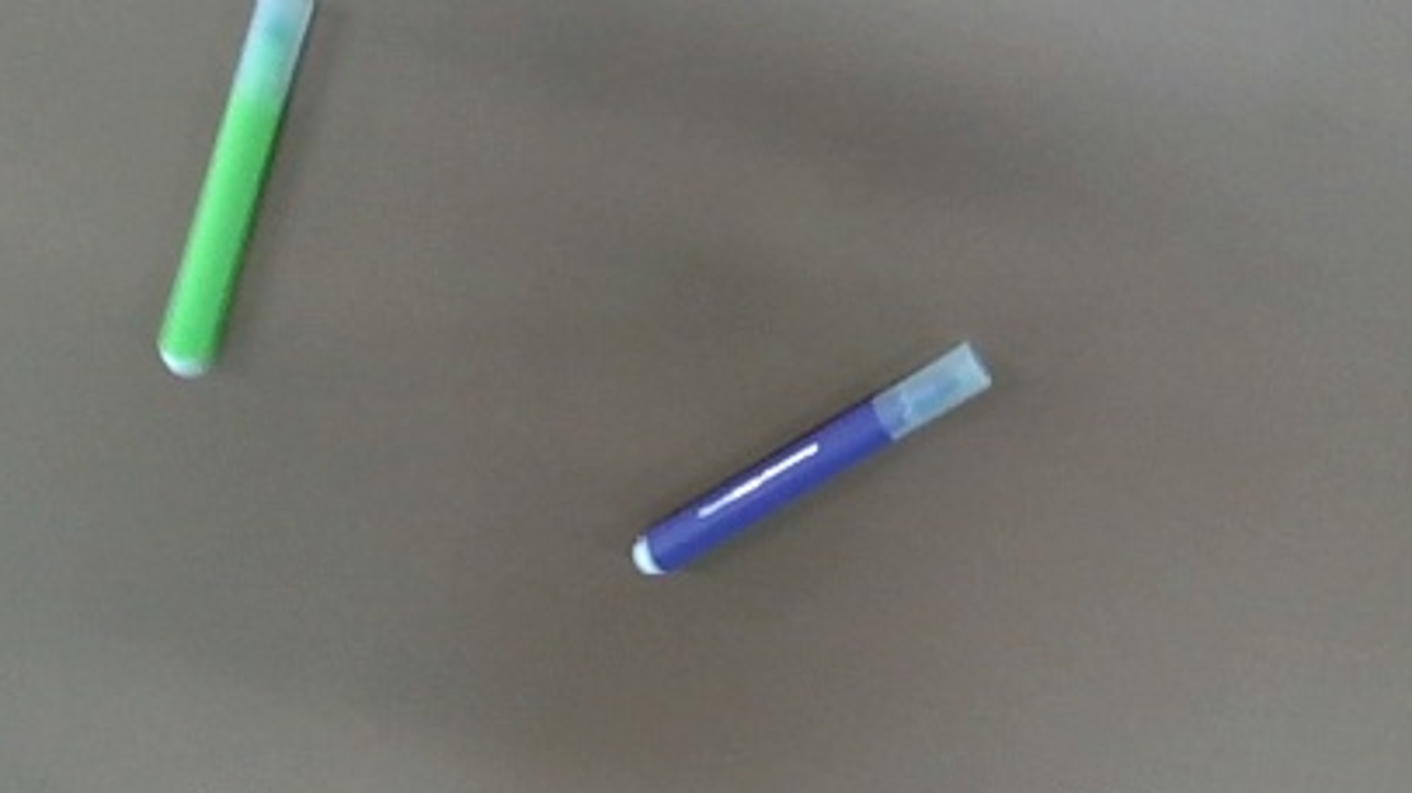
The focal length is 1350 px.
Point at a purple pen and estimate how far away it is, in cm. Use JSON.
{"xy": [808, 464], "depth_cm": 42.2}
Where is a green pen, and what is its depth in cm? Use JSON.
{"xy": [231, 182], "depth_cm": 41.5}
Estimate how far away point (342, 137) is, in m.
0.42
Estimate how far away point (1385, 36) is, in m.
0.39
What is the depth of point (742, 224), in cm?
42.5
